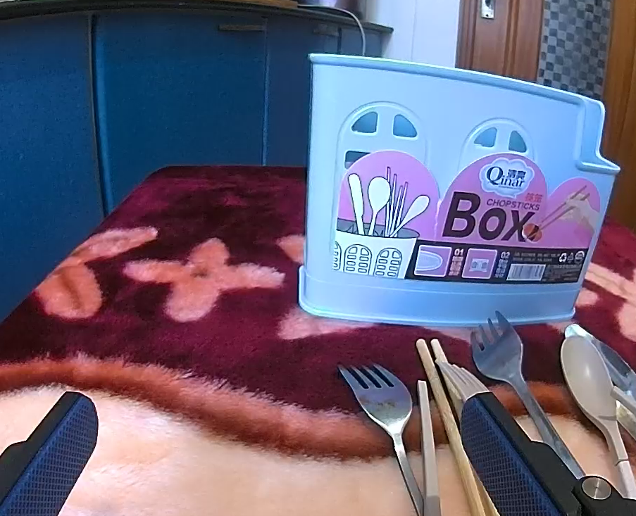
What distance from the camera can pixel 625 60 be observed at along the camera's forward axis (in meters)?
1.111

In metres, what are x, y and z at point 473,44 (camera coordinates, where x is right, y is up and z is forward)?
(0.563, 0.753, 1.344)

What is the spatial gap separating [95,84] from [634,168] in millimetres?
1623

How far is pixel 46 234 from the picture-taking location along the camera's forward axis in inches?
22.45

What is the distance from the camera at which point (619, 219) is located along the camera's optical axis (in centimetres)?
133.4

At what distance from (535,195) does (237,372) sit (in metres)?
0.175

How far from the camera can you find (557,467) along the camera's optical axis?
7.2cm

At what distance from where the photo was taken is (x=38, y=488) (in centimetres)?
6.6

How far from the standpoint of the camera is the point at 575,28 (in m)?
1.155

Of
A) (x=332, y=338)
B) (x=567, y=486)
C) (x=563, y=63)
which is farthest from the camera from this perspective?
(x=563, y=63)

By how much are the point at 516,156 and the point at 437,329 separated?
0.104m

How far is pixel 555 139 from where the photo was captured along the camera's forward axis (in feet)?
0.652

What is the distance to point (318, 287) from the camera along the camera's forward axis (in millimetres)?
244

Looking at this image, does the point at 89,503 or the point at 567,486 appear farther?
the point at 89,503

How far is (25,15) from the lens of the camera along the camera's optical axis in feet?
1.359

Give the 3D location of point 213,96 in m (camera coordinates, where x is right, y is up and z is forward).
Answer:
(-0.206, 0.329, 0.821)

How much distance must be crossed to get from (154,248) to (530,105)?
0.856 ft

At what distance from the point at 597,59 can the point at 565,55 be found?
12.1 cm

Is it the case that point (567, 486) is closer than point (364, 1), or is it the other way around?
point (567, 486)

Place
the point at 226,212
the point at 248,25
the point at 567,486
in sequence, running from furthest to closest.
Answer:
the point at 248,25
the point at 226,212
the point at 567,486

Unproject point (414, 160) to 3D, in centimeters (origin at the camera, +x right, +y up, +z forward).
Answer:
(4.7, 4.7, 20.4)

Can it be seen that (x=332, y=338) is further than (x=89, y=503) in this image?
Yes

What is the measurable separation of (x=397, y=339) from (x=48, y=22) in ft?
1.977
